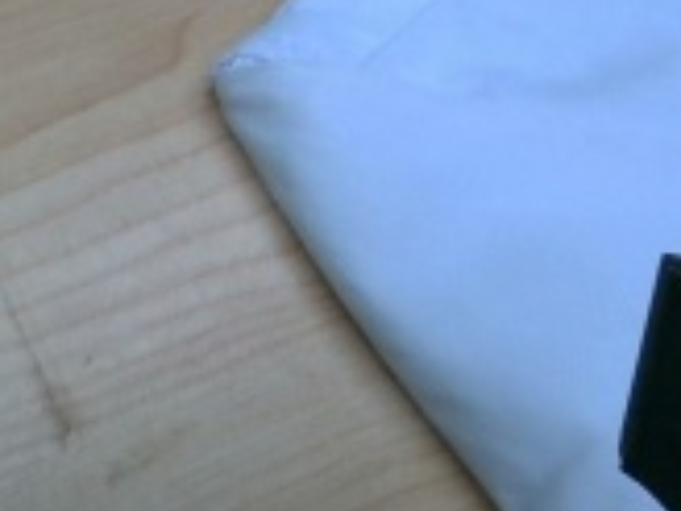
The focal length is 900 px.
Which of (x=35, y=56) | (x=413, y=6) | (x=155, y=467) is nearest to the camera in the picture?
(x=155, y=467)

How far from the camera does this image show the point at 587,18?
0.221 meters

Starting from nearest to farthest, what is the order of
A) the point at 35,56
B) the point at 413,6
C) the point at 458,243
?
1. the point at 458,243
2. the point at 35,56
3. the point at 413,6

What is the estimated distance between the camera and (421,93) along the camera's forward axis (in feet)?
0.639

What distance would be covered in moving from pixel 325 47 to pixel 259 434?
8.7 cm

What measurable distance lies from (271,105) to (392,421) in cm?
6.5

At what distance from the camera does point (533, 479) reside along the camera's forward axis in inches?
5.92

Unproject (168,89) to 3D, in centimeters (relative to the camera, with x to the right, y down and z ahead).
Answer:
(-3.8, -3.6, 19.4)

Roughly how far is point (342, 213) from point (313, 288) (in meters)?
0.015

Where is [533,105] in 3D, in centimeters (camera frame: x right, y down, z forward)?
(3.8, -3.1, 20.1)

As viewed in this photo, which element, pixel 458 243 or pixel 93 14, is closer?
pixel 458 243

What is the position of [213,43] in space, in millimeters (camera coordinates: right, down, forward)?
(-29, -48, 204)

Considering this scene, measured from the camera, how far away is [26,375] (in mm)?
151

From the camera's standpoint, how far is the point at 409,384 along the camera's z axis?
162 millimetres

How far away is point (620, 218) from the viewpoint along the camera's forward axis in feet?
0.610

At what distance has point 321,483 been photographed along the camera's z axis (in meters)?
0.153

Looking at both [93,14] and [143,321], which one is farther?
[93,14]

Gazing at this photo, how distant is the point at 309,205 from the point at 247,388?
0.121 feet

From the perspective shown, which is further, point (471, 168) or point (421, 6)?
point (421, 6)

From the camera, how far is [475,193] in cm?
17.9

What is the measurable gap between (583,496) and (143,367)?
0.074 meters

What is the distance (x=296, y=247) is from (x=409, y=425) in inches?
1.59

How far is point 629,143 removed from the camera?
0.200m
